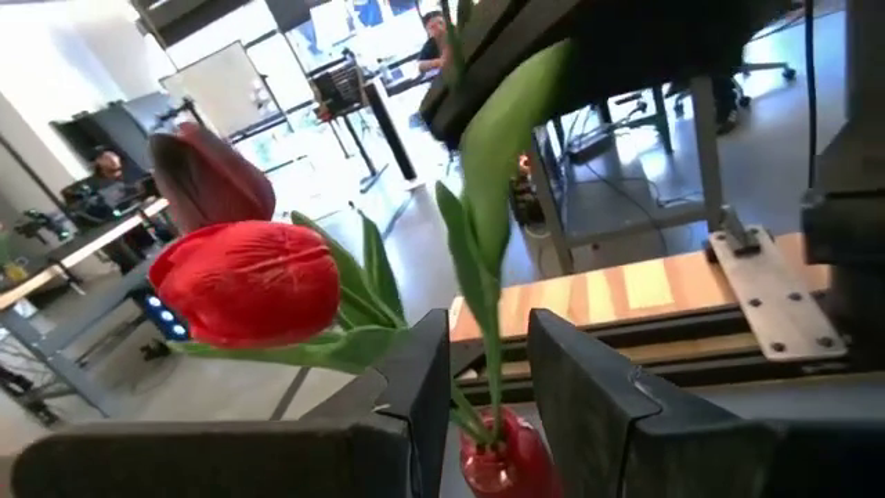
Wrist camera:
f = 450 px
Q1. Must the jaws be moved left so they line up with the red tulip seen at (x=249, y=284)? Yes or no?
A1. yes

